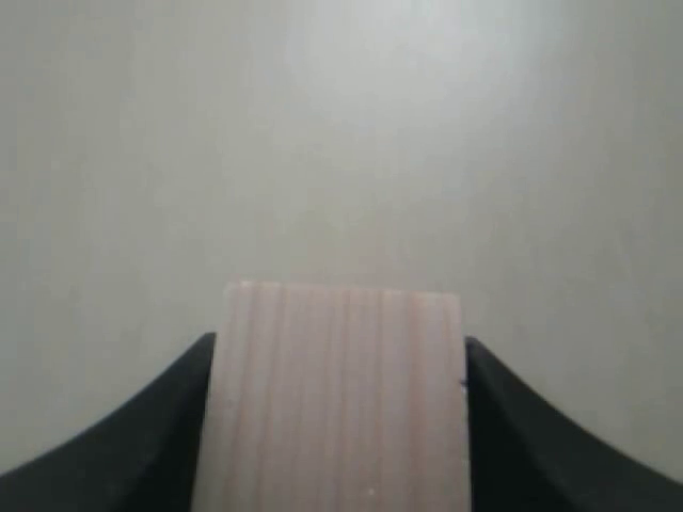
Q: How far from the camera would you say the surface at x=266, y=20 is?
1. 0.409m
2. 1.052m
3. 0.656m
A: 1
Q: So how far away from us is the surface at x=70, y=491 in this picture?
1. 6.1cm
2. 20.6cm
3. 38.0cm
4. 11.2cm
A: 1
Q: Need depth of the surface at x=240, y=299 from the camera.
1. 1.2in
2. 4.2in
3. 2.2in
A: 2
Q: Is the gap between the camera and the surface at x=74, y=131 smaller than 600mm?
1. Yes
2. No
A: 1
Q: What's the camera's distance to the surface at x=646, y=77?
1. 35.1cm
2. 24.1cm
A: 1
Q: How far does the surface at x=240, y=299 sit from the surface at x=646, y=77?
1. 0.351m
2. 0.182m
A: 1
